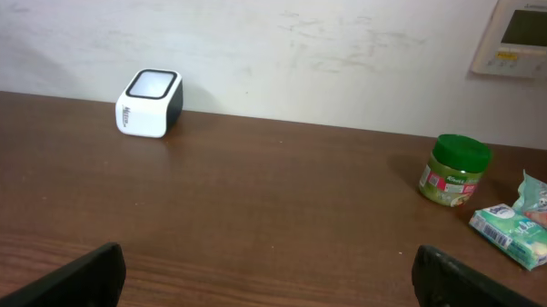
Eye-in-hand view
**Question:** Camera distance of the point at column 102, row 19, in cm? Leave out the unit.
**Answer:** 55.8

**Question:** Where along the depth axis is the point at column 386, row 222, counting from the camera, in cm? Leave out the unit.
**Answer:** 37.5

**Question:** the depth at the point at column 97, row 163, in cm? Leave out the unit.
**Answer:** 43.1

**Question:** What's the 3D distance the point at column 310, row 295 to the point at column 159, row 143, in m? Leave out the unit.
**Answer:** 0.353

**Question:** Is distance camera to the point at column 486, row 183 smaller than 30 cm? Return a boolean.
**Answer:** false

